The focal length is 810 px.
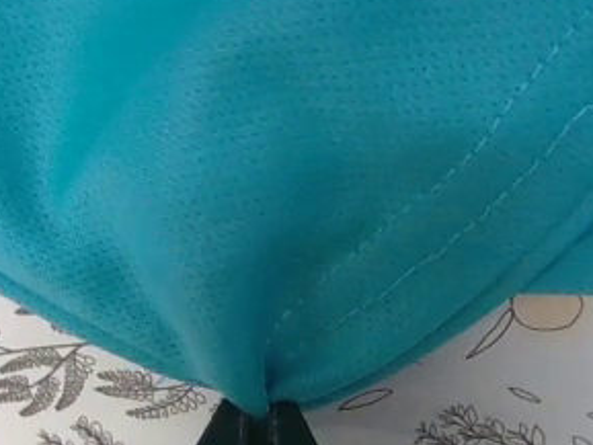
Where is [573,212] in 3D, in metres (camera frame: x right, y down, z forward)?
(0.040, -0.001, 0.119)

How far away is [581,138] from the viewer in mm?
116

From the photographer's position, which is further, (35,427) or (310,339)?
(35,427)

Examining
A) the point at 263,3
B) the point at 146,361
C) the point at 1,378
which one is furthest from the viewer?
the point at 1,378

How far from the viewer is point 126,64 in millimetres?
123

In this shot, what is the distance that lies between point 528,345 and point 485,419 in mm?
17

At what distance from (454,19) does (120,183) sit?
0.178 feet

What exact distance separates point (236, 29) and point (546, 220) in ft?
0.173

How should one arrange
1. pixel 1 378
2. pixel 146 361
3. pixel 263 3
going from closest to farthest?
pixel 263 3
pixel 146 361
pixel 1 378

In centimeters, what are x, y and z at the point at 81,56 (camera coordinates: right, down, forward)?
(-3.3, -2.5, 12.4)

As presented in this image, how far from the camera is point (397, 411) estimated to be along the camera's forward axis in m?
0.146

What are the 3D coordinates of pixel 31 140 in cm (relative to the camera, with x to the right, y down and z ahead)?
(-4.2, -1.3, 12.9)

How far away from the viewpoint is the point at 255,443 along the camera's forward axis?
113 millimetres

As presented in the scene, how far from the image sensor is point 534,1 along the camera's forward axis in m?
0.112

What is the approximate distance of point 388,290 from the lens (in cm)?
12.9

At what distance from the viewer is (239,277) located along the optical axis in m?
0.128

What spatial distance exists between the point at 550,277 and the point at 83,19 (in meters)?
0.081

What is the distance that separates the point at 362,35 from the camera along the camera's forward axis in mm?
116

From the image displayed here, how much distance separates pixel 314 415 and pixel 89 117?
0.222 feet

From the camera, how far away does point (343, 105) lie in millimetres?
119

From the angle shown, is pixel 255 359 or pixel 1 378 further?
pixel 1 378

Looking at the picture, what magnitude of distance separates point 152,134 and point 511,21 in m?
0.053

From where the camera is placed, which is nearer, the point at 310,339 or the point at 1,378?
the point at 310,339
